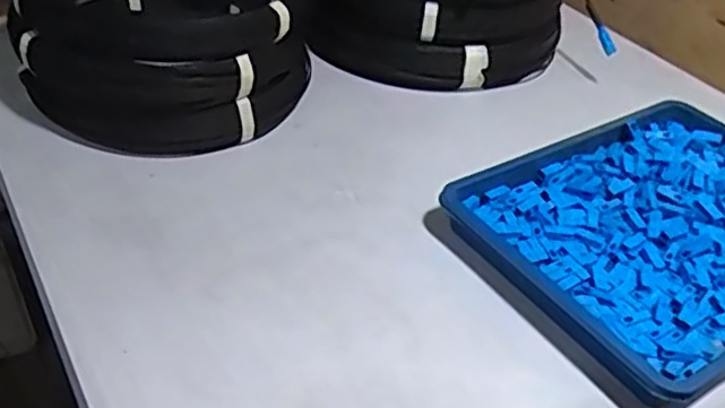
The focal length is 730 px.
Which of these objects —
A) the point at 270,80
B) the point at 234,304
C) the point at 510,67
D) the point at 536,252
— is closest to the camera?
the point at 234,304

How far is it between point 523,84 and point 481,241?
11.37 inches

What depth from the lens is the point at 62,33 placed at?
2.017 ft

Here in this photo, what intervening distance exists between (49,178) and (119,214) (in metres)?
0.082

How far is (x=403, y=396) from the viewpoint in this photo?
49.3 cm

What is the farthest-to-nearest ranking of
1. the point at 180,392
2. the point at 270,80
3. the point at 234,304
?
the point at 270,80, the point at 234,304, the point at 180,392

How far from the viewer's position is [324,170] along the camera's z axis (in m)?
0.672

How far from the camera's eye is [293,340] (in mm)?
512

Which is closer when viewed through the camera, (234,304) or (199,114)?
(234,304)

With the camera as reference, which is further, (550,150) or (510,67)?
(510,67)

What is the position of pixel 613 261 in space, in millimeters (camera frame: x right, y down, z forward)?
(200, 47, 611)

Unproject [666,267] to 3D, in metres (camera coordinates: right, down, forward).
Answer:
(0.240, 0.051, 0.609)

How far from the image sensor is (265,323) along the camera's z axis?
1.704 ft

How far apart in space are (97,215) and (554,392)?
38.0 centimetres

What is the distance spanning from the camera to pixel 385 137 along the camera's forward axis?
2.408ft

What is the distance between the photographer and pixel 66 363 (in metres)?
0.473

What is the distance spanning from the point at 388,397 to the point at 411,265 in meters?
0.136

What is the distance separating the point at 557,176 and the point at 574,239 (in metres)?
0.072

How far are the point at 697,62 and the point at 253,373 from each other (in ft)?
2.589

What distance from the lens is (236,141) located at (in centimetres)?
67.7

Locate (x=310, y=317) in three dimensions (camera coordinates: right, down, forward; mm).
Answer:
(-38, 82, 531)

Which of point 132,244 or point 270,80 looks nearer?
point 132,244

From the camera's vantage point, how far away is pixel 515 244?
1.992 feet
